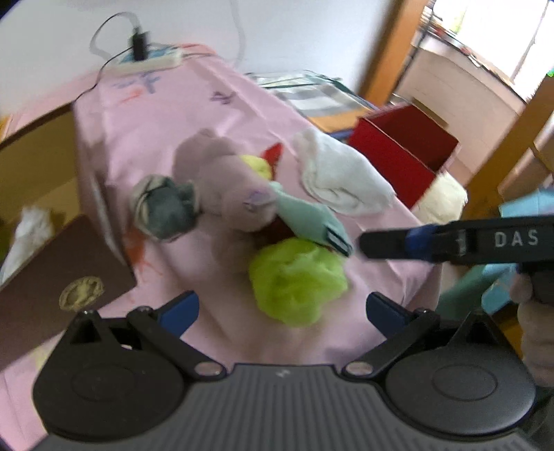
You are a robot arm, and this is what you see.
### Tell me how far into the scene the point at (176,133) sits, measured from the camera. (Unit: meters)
Looks like 0.335 m.

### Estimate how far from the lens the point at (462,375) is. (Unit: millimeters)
Approximately 49 mm.

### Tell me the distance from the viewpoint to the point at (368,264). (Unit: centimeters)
27.1 cm from the camera.

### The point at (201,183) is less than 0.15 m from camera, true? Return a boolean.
False

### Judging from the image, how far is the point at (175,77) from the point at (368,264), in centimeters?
It's about 52.2 cm.

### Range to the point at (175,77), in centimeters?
It's 44.6 cm away.

